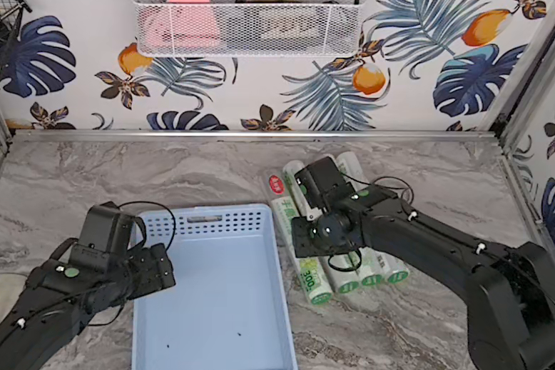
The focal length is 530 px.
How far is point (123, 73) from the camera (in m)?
1.17
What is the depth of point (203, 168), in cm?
118.0
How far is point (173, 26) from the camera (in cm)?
89.0
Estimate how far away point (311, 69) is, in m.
1.15
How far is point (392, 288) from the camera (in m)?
1.00
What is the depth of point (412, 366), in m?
0.90
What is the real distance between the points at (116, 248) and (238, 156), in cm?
57.3
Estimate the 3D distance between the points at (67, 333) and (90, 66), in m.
0.73
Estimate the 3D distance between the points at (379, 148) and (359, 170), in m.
0.12
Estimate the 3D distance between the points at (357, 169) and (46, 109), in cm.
72.5
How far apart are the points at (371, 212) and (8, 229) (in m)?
0.74
